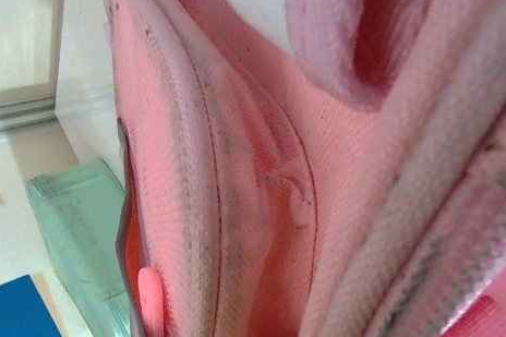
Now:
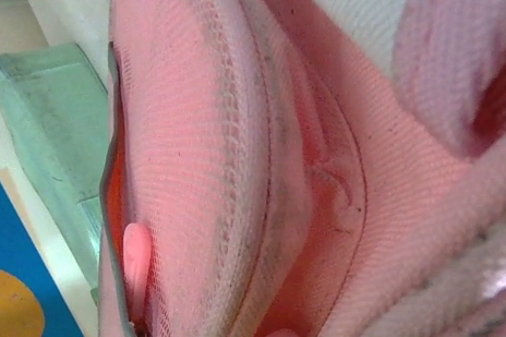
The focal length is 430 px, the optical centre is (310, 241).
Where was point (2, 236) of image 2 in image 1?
[36, 336]
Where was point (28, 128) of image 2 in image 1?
[60, 237]
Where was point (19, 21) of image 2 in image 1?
[53, 143]
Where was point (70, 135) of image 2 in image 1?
[96, 240]
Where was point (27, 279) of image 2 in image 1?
out of view
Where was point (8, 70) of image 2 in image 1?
[43, 188]
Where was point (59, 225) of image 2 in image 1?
[87, 321]
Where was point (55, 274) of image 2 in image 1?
out of view
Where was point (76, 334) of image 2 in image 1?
out of view
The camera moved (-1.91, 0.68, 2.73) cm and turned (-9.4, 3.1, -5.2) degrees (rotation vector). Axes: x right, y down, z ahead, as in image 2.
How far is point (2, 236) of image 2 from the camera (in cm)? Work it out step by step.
Same point in image 1: (36, 336)
Lens distortion: small
Without the rotation = (36, 336) rotated by (9.4, -3.1, 5.2) degrees = (3, 240)
Shift in y = 240 - 236 = 4 px, too small to triangulate
Estimated depth ≈ 60.7 cm
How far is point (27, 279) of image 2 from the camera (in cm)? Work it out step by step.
Same point in image 1: out of view, so can't triangulate
Estimated depth ≈ 62.5 cm
